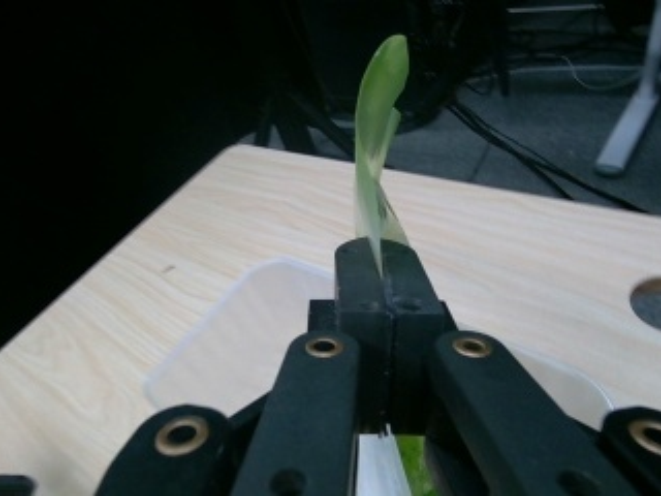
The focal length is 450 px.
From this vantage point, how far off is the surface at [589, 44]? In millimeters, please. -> 1773 mm
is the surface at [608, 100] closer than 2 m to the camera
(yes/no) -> yes
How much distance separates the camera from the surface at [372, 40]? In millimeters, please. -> 1504 mm
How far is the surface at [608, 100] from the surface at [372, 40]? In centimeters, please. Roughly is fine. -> 84 cm
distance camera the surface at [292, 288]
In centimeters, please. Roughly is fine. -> 33 cm
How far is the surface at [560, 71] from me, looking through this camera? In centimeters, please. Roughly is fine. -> 173 cm
